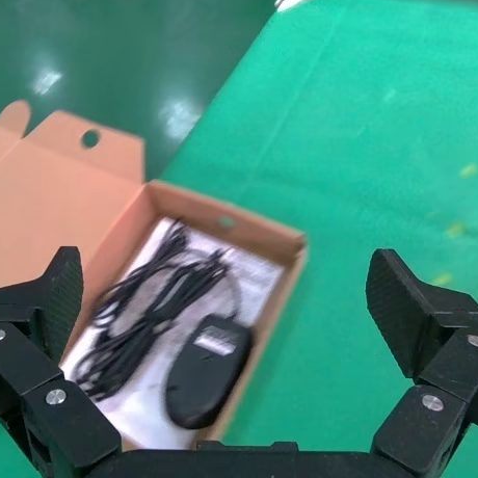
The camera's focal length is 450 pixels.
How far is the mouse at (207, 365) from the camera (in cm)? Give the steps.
True size ~ 9.9 cm
Edge pixels: (176, 424), (233, 318)
Size in pixels = sqrt((233 - 176)**2 + (424 - 318)**2) = 120 px
Depth = focal length * true size / size in pixels = 450 * 9.9 / 120 = 37.1 cm
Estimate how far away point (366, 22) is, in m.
0.582
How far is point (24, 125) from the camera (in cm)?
58.0
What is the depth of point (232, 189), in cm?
48.6
